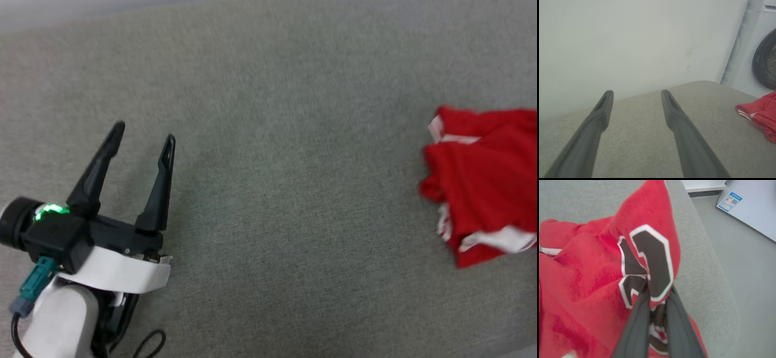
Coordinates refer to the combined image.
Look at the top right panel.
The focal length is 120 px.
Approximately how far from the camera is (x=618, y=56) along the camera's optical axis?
18.66 inches

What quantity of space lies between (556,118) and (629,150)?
8.53 inches

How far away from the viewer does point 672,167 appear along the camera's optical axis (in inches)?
7.86

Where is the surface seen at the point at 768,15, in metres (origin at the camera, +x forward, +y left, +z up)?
(0.775, -0.683, 0.456)

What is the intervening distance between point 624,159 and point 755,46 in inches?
42.35

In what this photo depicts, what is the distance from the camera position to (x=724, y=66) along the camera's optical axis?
3.326 ft

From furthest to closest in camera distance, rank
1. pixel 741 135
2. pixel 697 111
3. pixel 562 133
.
pixel 697 111 > pixel 741 135 > pixel 562 133

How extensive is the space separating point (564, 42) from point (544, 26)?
0.07 meters

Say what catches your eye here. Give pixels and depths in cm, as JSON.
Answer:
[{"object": "pale wall", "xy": [608, 44], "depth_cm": 43.1}]

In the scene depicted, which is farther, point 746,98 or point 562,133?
point 746,98

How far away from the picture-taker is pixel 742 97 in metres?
0.47

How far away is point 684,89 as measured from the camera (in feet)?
1.60

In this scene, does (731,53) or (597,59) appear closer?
(597,59)

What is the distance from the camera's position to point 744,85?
1.04 metres

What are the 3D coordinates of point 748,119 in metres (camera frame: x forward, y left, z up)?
(0.349, -0.241, -0.081)

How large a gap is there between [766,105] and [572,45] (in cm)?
60.9

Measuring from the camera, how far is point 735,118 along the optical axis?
1.132 ft

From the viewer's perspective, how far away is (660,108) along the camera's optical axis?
13.74 inches
